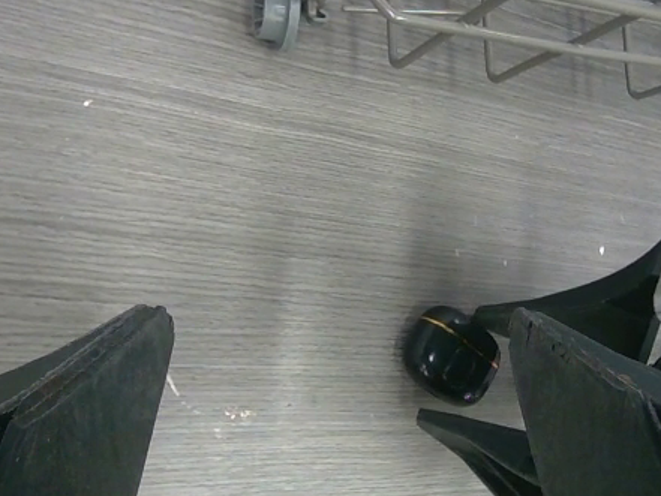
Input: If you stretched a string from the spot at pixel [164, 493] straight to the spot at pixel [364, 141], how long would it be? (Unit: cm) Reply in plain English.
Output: Approximately 19.6 cm.
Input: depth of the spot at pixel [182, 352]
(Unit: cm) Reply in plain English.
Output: I'd say 26.8 cm.
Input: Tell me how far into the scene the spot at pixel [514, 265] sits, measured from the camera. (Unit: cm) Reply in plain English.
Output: Somewhere near 34.4 cm.
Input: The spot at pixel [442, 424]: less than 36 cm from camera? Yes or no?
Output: yes
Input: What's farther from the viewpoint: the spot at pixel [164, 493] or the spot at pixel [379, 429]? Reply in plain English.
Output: The spot at pixel [379, 429].
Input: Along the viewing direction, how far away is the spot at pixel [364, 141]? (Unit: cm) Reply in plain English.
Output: The depth is 31.3 cm.
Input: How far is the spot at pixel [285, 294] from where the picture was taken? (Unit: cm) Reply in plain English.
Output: It's roughly 28.9 cm from the lens.
